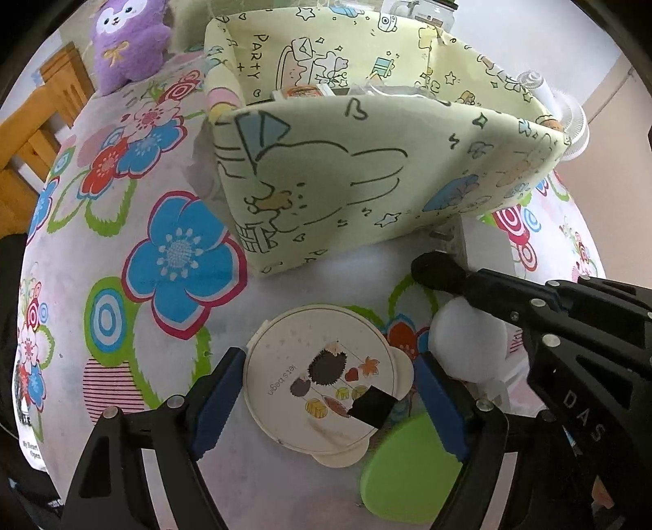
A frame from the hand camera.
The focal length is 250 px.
- lens-to-white round disc @ (469,345) distance (cm): 11.8
- lens-to-spot at pixel (441,300) distance (cm): 14.2
- lens-to-green oval lid @ (412,473) distance (cm): 10.2
- lens-to-spot at pixel (165,230) distance (cm): 13.1
- lens-to-key @ (438,272) distance (cm): 12.4
- lens-to-spot at pixel (412,458) distance (cm): 10.5
